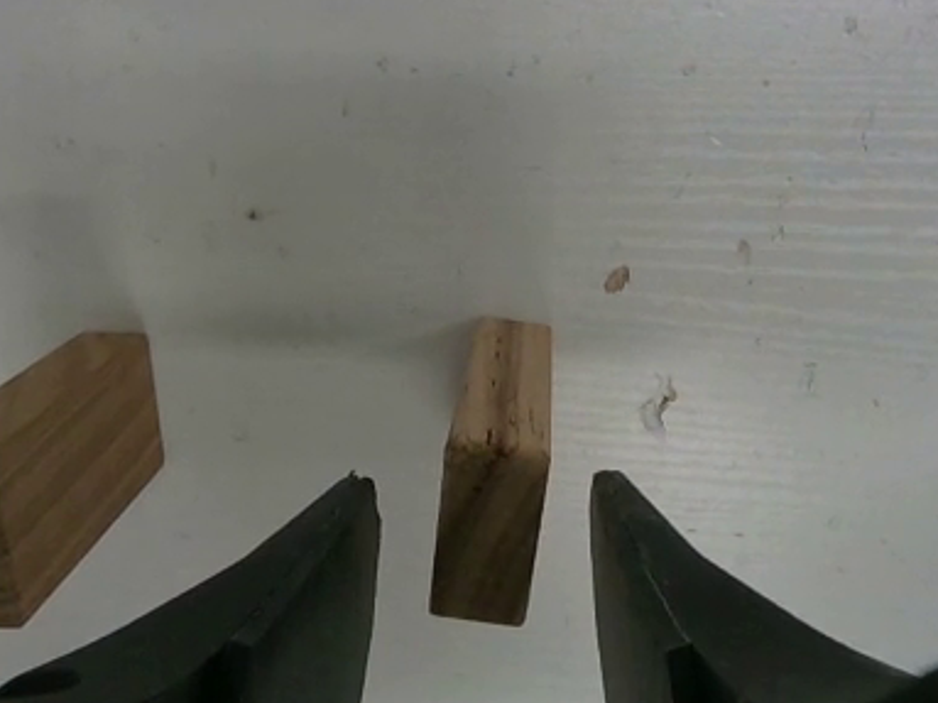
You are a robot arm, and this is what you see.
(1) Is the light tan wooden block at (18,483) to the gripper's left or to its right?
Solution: Left, judging by the image.
